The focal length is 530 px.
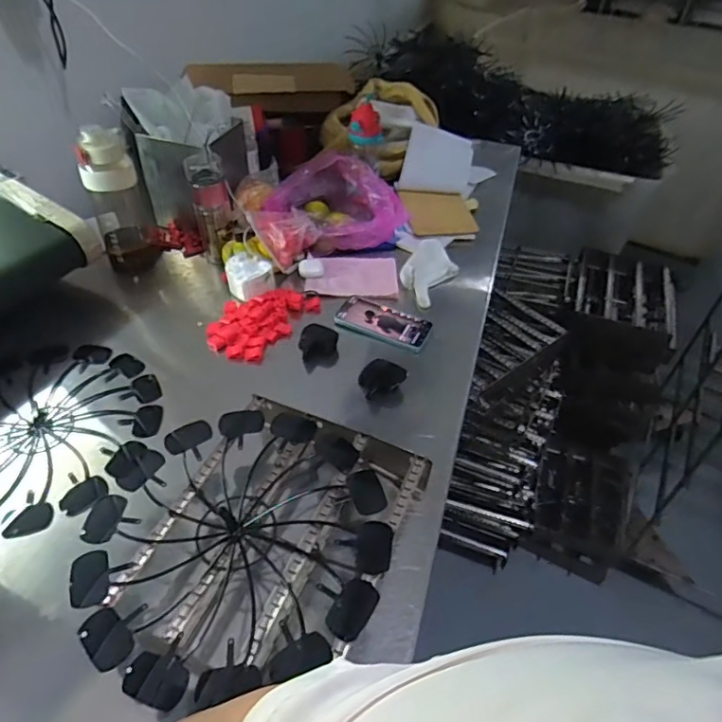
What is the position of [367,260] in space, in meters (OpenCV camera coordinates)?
(0.012, -0.199, 1.044)

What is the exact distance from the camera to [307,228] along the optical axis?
3.335ft

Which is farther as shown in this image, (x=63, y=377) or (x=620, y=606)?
(x=620, y=606)

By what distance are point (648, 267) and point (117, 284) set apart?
4.462ft

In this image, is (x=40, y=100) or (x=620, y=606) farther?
(x=620, y=606)

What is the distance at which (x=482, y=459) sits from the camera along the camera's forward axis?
126.2cm

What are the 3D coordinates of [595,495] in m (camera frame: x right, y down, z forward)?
(0.664, 0.380, 1.498)

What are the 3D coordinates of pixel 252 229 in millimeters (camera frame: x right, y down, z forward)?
(-211, -256, 1031)

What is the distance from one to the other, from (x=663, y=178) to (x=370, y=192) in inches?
38.96

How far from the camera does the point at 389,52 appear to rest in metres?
1.728

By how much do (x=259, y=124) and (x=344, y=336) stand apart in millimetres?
583

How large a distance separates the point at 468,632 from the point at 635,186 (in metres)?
1.290

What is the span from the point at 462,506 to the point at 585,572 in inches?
14.88

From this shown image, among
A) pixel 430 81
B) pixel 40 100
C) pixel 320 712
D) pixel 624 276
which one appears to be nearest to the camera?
pixel 320 712

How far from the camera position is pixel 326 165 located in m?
1.065

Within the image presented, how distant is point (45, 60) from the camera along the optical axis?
100.6cm

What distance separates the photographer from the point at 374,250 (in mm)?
1082

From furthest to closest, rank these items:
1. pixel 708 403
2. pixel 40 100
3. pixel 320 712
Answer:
pixel 708 403
pixel 40 100
pixel 320 712

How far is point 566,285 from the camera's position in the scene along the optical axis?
4.713 ft

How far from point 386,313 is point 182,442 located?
393mm

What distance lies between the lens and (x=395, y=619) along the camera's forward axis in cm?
61.5

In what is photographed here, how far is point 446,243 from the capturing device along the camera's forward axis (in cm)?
110.2

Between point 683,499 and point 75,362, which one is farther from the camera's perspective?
point 683,499
